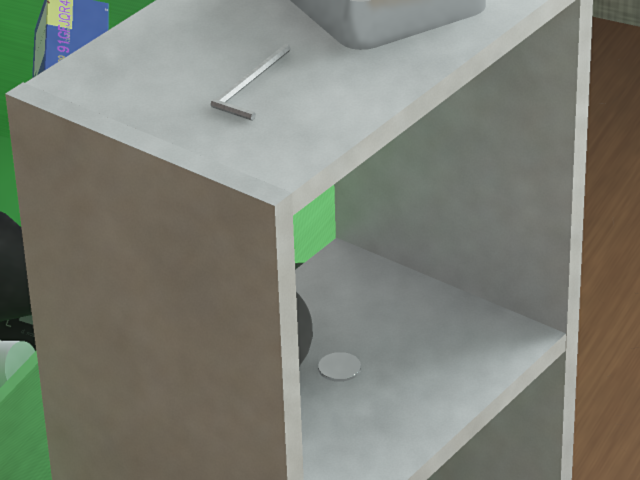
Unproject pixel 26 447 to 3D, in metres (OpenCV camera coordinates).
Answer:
(-0.161, 0.114, 1.322)

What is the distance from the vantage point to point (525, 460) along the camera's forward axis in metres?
1.370

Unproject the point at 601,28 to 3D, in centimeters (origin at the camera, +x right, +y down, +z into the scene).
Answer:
(23.6, -17.7, 201.5)

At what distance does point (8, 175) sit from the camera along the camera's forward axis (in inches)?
72.95

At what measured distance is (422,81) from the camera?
1.096m

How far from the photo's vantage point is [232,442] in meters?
1.118

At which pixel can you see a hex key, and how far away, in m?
(244, 83), 1.094 m

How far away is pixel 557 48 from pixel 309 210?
1.376 ft

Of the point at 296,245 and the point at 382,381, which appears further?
the point at 296,245

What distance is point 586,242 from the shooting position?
5.792ft

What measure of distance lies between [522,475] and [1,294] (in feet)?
1.167

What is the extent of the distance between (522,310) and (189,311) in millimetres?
279

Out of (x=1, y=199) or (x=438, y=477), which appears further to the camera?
(x=1, y=199)

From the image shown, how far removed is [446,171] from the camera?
129.6 cm

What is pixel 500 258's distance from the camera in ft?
4.274

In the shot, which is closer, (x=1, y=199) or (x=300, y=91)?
(x=300, y=91)

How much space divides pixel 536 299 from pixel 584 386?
1.117 ft

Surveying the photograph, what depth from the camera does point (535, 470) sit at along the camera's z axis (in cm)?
136.9
